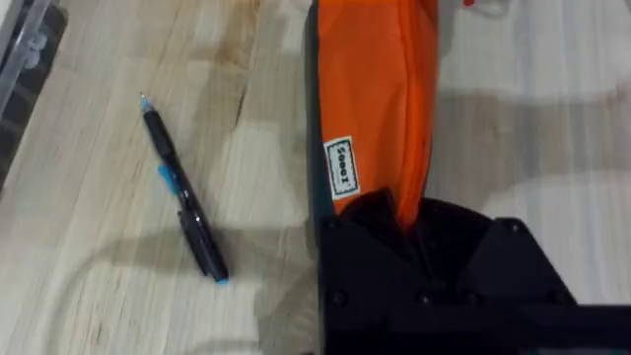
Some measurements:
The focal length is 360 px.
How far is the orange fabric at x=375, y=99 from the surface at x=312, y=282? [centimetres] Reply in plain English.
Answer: The distance of the orange fabric at x=375, y=99 from the surface at x=312, y=282 is about 12.9 centimetres.
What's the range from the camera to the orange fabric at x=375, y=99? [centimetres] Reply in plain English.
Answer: Measured from the camera, the orange fabric at x=375, y=99 is 19.7 centimetres away.
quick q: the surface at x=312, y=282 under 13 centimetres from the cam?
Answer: Nope
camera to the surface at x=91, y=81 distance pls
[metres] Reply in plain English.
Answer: From the lens, the surface at x=91, y=81 is about 0.259 metres away.
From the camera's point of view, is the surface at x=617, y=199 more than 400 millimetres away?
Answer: Nope
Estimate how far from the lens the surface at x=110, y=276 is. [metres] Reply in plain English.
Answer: The distance from the camera to the surface at x=110, y=276 is 0.228 metres.
